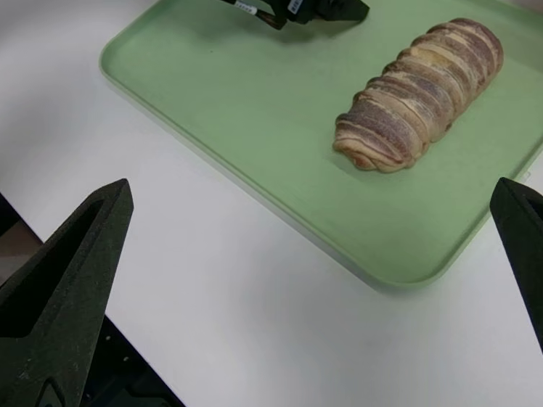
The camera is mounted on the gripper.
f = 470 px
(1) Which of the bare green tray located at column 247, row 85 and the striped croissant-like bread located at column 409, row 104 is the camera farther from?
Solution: The bare green tray.
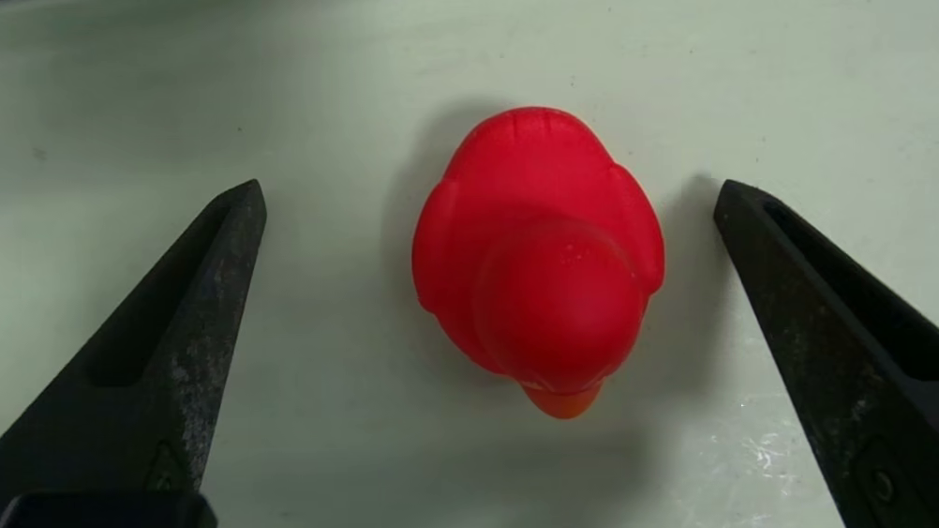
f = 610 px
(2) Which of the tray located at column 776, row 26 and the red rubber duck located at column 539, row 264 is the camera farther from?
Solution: The tray.
